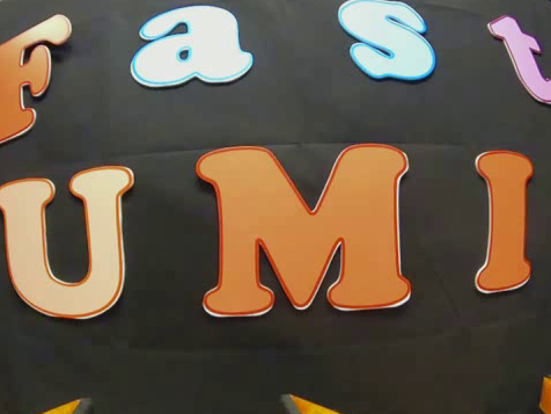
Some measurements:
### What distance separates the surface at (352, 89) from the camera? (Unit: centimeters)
around 67.1 cm

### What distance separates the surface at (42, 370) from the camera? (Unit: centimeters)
around 54.8 cm

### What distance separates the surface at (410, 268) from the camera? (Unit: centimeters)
around 59.9 cm

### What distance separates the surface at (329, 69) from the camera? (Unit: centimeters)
around 68.3 cm

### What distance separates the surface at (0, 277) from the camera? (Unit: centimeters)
around 57.9 cm

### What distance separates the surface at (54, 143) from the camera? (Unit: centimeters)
around 64.3 cm

